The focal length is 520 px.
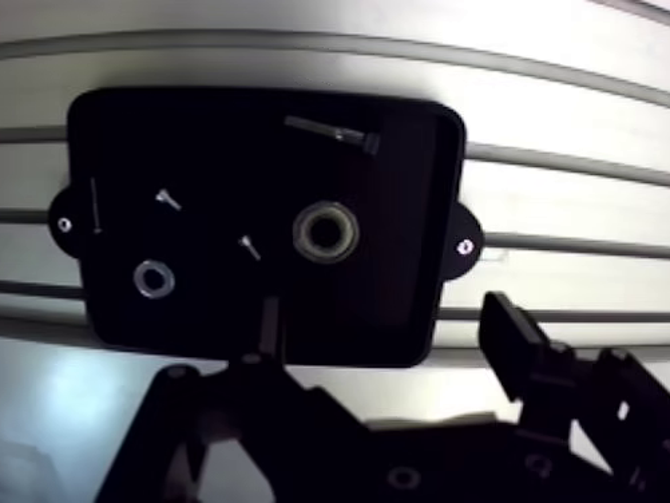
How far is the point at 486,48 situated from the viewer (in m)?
0.244

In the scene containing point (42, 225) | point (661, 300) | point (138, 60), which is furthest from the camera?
point (661, 300)

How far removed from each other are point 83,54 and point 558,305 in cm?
31.8

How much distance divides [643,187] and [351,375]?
0.726 ft

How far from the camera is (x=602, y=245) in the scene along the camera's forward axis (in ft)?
0.973

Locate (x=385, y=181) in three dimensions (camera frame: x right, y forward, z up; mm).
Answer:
(26, 256, 35)

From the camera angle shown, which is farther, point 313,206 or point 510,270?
point 510,270

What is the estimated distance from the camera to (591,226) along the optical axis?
289 mm

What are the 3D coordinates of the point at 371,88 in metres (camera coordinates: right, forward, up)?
(0.019, 0.251, 0.082)

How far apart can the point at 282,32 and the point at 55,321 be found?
0.227 metres

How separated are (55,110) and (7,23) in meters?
0.060

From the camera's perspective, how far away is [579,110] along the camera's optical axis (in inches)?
10.21

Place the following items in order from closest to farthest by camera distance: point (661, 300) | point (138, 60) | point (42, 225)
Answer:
point (138, 60), point (42, 225), point (661, 300)

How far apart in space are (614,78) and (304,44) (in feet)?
0.581

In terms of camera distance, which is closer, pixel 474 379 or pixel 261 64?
pixel 261 64

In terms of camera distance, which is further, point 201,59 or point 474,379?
point 474,379

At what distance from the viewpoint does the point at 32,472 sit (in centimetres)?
33.9

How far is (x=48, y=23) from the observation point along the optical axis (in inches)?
8.75

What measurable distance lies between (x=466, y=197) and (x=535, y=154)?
0.048 meters

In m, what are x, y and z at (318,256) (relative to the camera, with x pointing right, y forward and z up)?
(-0.008, 0.268, -0.002)

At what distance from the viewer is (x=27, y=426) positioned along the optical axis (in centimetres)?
31.7

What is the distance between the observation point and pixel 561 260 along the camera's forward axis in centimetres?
29.6

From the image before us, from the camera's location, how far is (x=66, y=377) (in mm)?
299
